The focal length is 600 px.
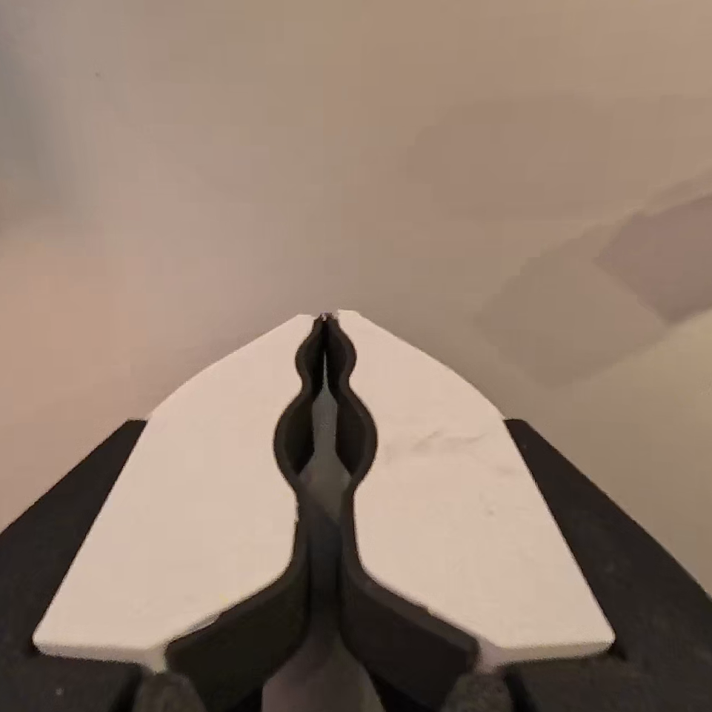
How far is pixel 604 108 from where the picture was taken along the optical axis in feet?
0.547

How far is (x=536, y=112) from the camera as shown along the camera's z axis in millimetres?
167

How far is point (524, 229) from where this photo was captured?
0.522 ft

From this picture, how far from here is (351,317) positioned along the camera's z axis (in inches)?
4.81

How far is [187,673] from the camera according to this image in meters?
0.063

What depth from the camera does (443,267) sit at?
0.517ft

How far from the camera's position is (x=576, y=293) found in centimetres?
15.4

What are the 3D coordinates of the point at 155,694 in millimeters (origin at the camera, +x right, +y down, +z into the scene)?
(-20, 33, 56)

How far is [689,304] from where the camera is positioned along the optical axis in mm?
153

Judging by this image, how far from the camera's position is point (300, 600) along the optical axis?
73 millimetres
